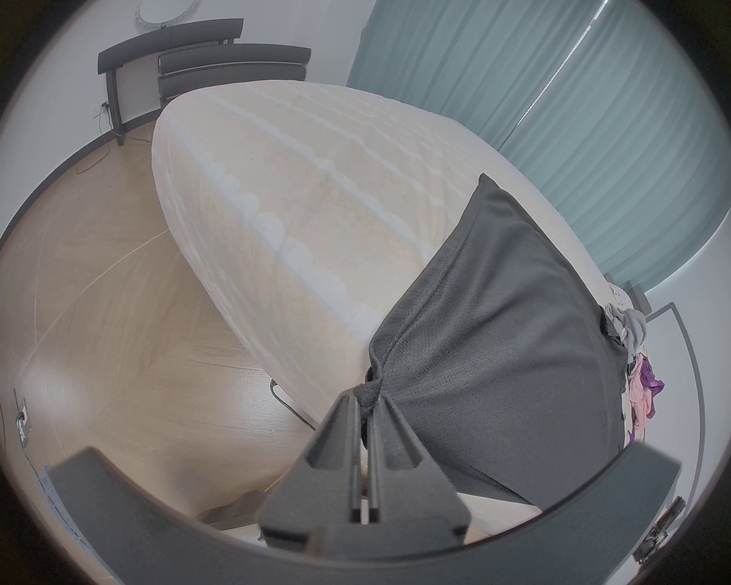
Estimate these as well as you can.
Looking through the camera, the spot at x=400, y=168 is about 0.197m away.
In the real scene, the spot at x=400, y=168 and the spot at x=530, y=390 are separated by 0.250m, point to point.
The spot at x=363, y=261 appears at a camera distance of 0.119m.
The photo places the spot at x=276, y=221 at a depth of 0.116m.
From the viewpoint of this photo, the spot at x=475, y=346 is 0.119m away.
